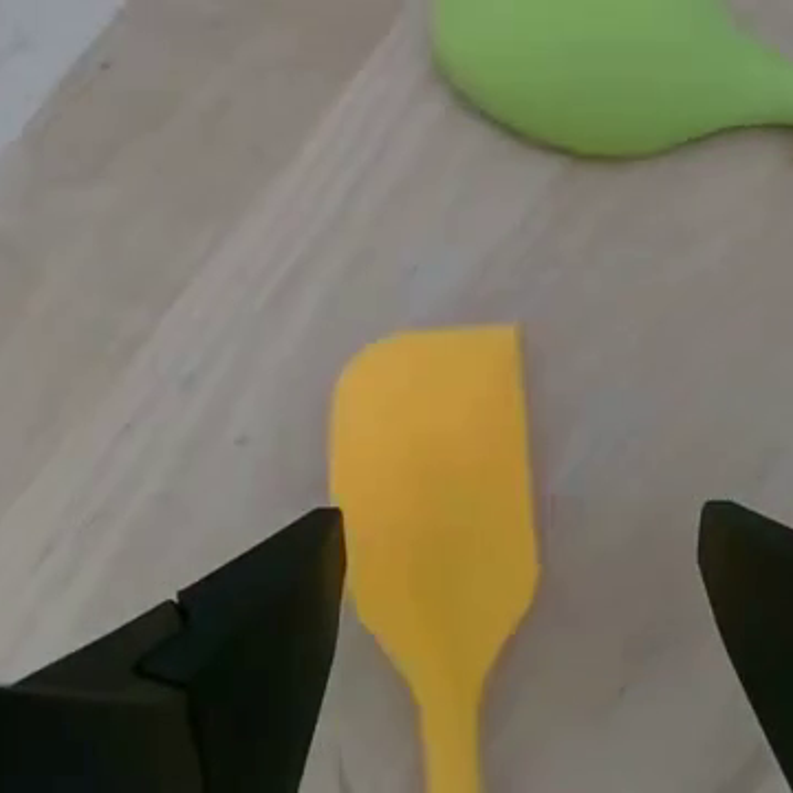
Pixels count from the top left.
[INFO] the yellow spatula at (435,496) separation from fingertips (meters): 0.03
